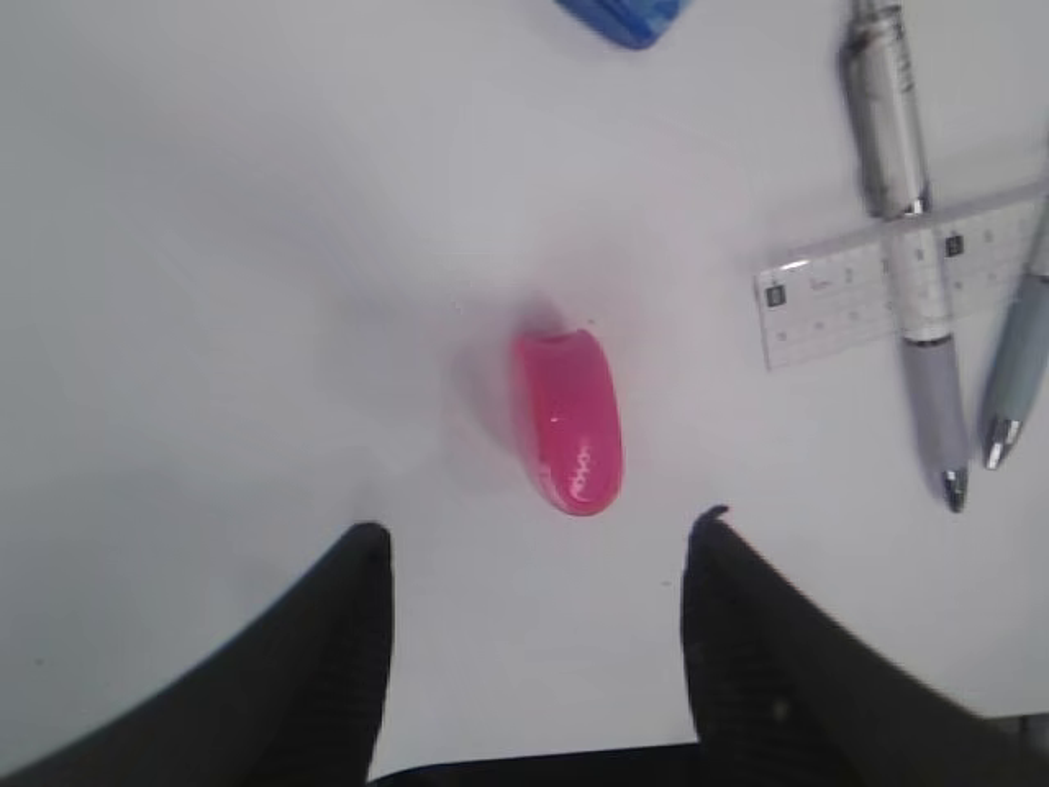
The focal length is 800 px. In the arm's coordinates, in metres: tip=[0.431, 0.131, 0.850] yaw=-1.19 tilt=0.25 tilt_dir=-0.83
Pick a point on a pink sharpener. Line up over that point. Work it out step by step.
Pink sharpener: pixel (569, 438)
Spot straight below the gripper: (456, 403)
Offset right in the picture ≈ 0.018 m
Offset up in the picture ≈ 0.002 m
Picture right, in the arm's axes = (cos(yaw), sin(yaw)) = (cos(-1.19), sin(-1.19)) = (0.372, -0.928)
Picture up, in the arm's axes = (-sin(yaw), cos(yaw)) = (0.928, 0.372)
Move = offset right × picture right + offset up × picture up = 0.018 × (0.372, -0.928) + 0.002 × (0.928, 0.372) = (0.009, -0.016) m
Goal = tip + move = (0.431, 0.131) + (0.009, -0.016) = (0.440, 0.115) m
Distance to move = √(0.009² + (-0.016)²) = 0.018 m
Lined up to begin with (within 0.02 m)? 0.018 < 0.02, so yes
